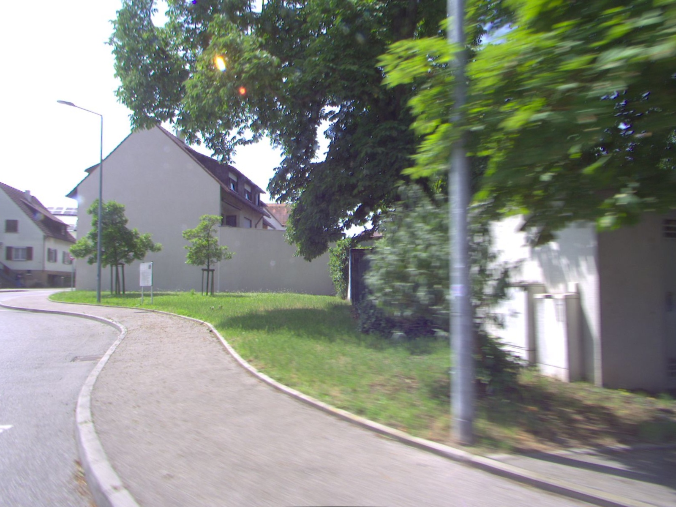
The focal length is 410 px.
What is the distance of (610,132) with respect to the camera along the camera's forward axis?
2.55 m

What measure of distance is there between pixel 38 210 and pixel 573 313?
175 feet

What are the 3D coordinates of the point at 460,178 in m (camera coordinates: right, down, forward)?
(0.96, -0.57, 3.29)

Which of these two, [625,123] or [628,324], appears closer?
[625,123]

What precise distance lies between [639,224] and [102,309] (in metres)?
16.6

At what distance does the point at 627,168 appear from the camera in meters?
4.70

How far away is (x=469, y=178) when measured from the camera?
3265 mm

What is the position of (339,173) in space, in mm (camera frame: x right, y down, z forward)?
(37, -1940, 10492)

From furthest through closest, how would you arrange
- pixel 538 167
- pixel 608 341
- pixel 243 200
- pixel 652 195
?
pixel 243 200 > pixel 608 341 > pixel 652 195 > pixel 538 167

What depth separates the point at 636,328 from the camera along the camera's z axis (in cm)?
494

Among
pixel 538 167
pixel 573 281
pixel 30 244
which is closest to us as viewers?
pixel 538 167

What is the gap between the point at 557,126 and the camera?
110 inches

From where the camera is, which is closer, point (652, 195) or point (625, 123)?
point (625, 123)

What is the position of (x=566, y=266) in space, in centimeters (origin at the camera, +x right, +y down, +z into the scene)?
(295, 16, 537)

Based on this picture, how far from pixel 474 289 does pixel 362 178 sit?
23.3 feet

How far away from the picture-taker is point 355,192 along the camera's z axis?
9.85 metres

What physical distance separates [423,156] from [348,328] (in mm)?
5589

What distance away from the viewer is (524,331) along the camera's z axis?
18.4 ft

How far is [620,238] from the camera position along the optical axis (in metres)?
4.93

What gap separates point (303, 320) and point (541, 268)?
232 inches

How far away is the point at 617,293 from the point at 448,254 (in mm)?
2654

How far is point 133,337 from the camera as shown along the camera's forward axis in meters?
8.71

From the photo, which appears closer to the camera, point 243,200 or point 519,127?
point 519,127
